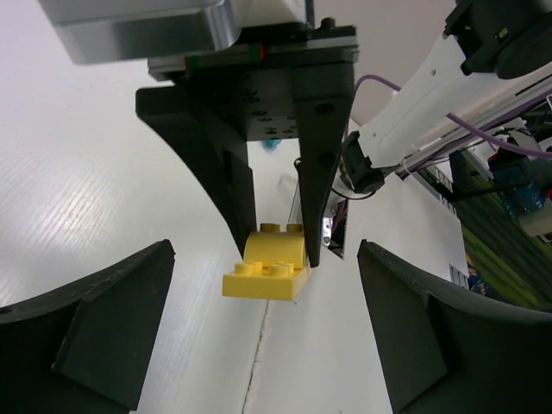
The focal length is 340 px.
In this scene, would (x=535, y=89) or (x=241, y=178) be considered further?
(x=535, y=89)

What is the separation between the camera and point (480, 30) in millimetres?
306

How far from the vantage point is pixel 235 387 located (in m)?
0.383

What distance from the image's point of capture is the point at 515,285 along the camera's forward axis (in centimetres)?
334.7

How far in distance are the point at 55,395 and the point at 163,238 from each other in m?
0.342

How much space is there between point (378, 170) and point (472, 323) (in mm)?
461

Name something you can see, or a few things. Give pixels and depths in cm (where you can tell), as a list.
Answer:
- lego (268,270)
- table (256,363): 40.8 cm

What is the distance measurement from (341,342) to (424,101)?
0.356m

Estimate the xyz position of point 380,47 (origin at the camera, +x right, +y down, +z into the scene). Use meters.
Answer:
(0.212, -0.335, 0.702)

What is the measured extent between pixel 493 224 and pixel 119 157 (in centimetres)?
417.6

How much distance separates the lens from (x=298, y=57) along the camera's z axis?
0.378 ft

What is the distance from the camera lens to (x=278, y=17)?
0.369ft

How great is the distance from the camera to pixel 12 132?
34.6 centimetres

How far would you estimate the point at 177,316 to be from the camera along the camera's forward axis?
37.4cm

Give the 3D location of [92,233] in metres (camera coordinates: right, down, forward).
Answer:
(-0.197, 0.027, 0.355)

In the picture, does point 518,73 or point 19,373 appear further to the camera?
point 518,73

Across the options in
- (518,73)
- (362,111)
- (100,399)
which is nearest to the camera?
(100,399)

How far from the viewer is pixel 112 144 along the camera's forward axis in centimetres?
41.1
